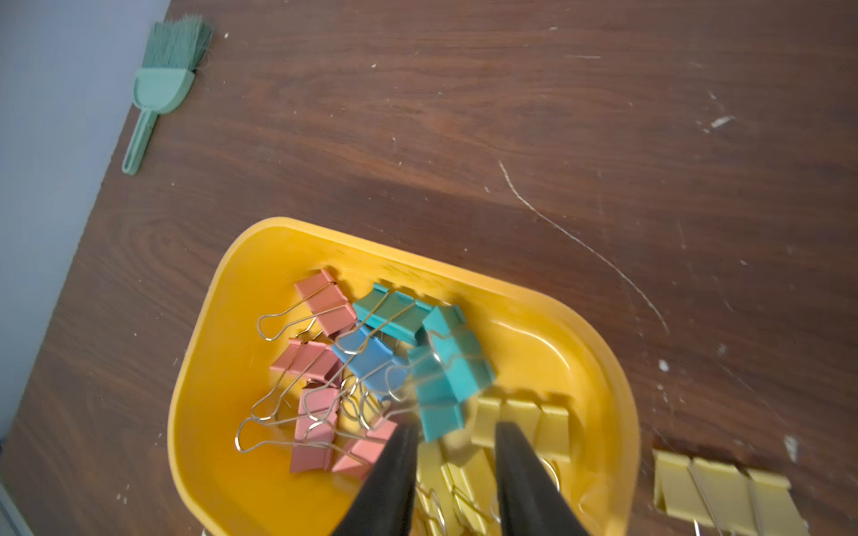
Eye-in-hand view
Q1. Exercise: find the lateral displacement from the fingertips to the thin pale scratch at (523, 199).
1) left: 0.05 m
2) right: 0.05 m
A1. 2

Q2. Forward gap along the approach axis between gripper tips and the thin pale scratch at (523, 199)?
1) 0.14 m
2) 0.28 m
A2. 1

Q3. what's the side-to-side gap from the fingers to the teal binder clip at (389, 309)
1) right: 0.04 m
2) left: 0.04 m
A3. 2

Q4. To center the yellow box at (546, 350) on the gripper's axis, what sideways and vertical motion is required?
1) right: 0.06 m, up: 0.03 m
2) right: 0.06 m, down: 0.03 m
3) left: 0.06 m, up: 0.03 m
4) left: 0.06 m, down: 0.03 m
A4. 2

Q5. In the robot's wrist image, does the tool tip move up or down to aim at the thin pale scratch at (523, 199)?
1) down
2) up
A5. 2

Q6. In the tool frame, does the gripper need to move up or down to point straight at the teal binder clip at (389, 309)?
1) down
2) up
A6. 1

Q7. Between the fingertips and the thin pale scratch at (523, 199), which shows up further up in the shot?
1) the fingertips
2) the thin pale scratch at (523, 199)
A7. 2

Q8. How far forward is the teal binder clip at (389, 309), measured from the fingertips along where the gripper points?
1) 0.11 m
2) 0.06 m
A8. 1

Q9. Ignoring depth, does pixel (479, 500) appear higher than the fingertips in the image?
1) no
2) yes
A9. 1

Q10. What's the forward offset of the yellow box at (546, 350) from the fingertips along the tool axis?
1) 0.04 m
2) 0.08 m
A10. 2

